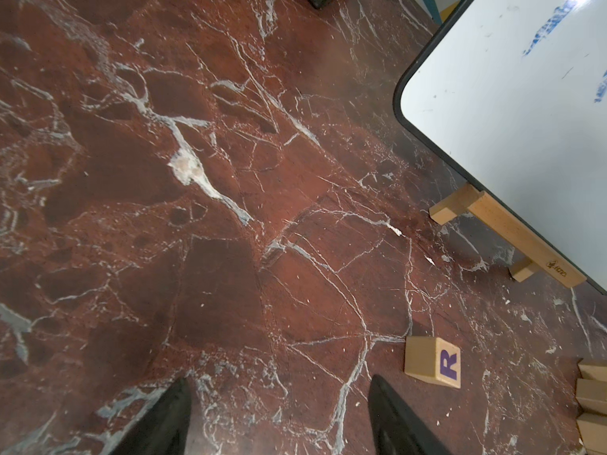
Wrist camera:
Using the gripper's own axes, the move from the fingertips to the whiteboard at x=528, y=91 is 0.193 m right, 0.089 m up and 0.168 m forward.
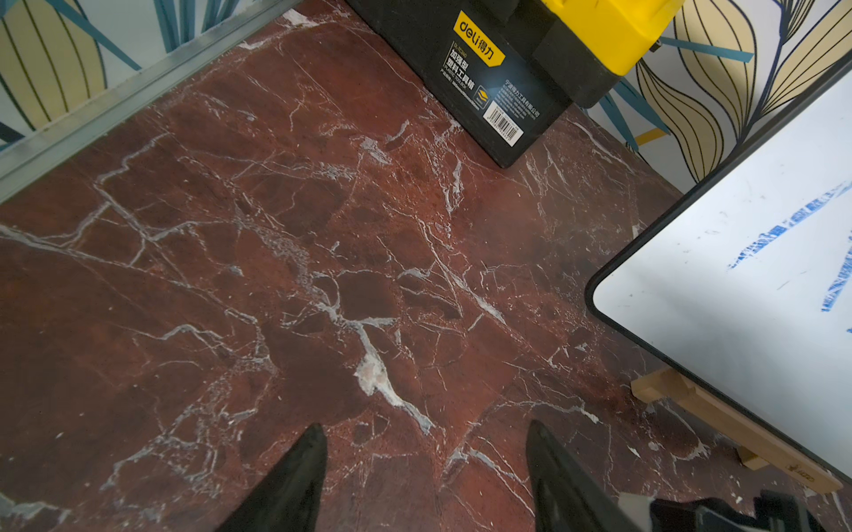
Using the gripper's own axes, the move from the fingertips to the wooden stand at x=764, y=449 is 0.293 m right, 0.162 m down and 0.099 m forward.
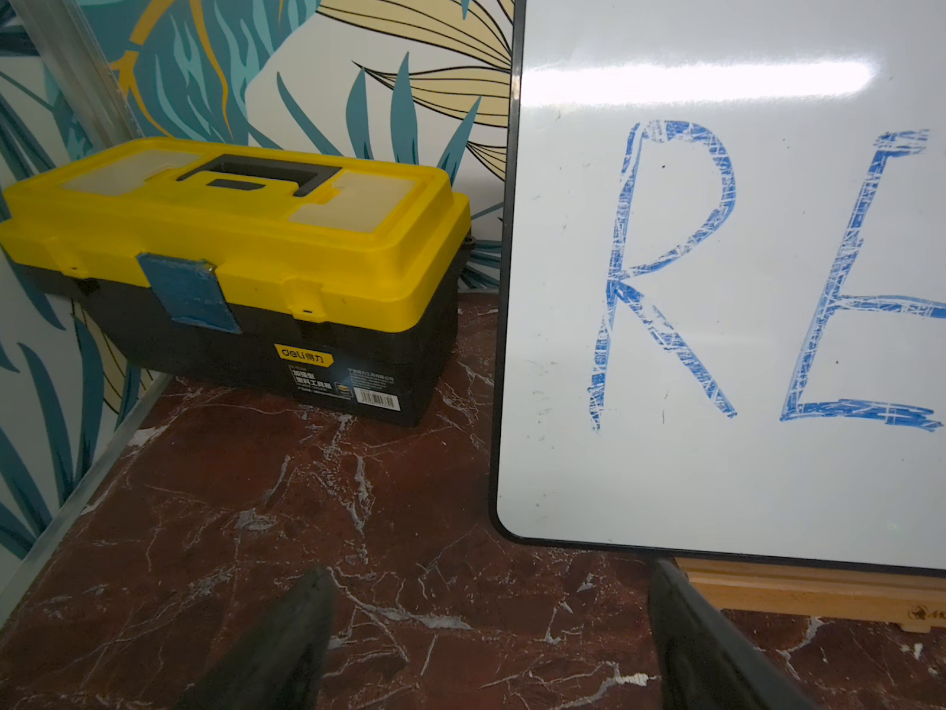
Using the gripper's own axes, the move from the fingertips to the wooden stand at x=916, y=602 is 0.254 m right, 0.142 m down and 0.085 m forward.
